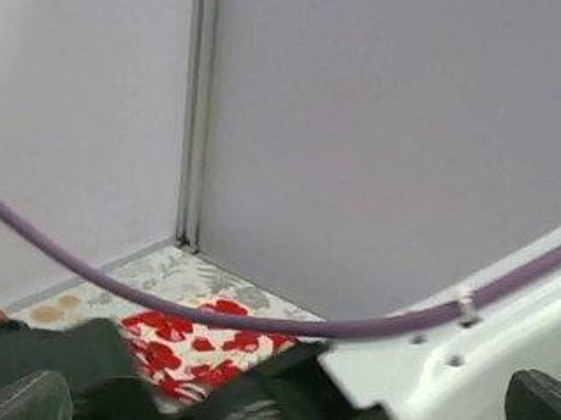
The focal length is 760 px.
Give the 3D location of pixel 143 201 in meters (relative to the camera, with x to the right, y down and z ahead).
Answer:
(-0.196, -0.011, 1.099)

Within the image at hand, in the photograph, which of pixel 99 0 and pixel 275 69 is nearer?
pixel 99 0

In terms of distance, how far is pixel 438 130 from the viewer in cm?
90.2

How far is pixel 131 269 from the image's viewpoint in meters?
1.05

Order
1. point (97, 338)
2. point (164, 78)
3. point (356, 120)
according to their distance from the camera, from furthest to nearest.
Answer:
point (164, 78), point (356, 120), point (97, 338)

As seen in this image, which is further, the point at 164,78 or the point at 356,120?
the point at 164,78

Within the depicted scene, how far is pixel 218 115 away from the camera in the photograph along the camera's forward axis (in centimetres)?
110.2

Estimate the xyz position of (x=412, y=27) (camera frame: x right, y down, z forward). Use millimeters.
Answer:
(152, -209, 890)

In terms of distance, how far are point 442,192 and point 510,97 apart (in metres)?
0.14

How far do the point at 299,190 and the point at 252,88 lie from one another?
15.3 cm

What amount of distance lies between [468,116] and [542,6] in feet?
0.47

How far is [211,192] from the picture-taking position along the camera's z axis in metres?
1.15

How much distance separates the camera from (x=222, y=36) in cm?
106.2

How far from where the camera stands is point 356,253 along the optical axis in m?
1.02

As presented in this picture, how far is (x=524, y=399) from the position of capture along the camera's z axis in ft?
0.45

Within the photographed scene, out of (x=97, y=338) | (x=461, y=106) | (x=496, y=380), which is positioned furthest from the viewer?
(x=461, y=106)

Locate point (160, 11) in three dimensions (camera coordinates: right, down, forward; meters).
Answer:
(-0.154, -0.254, 1.008)

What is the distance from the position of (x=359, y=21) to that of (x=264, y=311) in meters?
0.38

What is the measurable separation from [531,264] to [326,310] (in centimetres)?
77.8

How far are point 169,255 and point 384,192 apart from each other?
0.34 m

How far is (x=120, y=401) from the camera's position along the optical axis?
0.22 metres

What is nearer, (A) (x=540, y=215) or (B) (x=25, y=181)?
(A) (x=540, y=215)

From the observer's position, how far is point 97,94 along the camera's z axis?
0.96 metres
